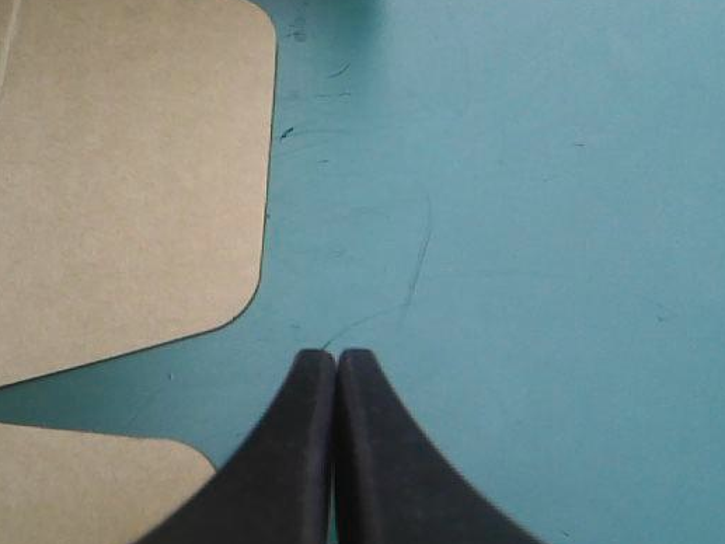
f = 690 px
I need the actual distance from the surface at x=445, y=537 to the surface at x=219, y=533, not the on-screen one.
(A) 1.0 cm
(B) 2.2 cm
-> B
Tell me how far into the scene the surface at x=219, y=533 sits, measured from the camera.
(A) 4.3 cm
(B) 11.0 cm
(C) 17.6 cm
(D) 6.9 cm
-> D
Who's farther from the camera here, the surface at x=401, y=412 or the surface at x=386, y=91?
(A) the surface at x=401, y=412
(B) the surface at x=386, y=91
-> B
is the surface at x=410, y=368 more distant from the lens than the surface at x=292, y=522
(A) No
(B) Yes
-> B
